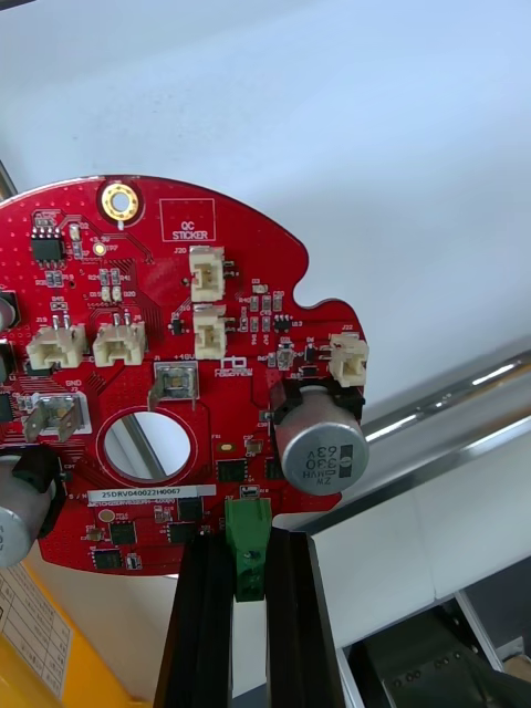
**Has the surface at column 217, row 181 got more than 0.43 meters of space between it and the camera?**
no

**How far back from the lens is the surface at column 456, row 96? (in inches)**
7.2 inches

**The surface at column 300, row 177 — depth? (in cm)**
17.9 centimeters

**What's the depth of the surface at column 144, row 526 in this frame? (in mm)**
107 millimeters

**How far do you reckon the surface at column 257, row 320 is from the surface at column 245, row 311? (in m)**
0.003 meters

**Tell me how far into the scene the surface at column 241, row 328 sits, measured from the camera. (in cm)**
9.1 centimeters

